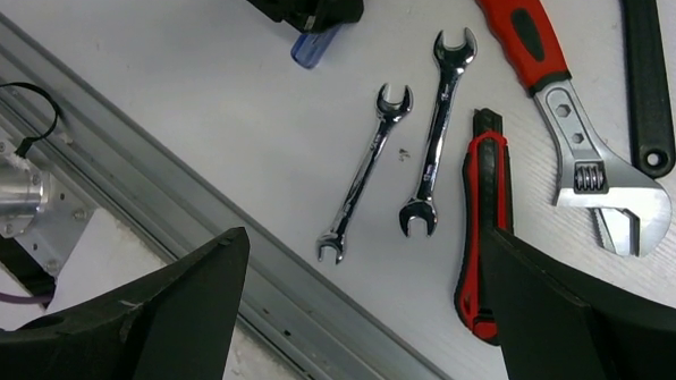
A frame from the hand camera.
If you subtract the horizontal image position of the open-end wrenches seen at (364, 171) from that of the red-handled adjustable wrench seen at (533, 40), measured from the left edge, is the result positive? yes
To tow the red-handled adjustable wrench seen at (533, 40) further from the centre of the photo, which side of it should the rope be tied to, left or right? right
